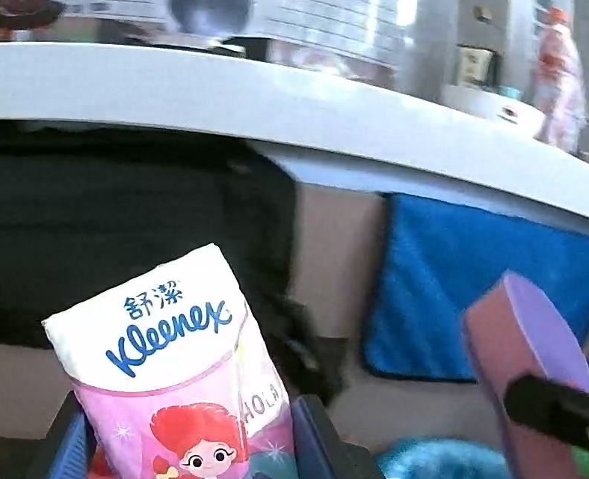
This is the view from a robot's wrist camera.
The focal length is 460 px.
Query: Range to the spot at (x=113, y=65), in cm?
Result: 26.2 centimetres.
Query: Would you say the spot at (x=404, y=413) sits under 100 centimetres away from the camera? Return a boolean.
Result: True
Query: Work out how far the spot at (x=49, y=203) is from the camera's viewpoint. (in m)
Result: 0.289 metres.
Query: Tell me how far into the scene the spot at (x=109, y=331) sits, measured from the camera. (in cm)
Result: 9.9 centimetres.
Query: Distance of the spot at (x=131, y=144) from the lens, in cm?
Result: 30.7 centimetres.
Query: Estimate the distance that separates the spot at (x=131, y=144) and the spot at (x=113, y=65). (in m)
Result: 0.064 metres.
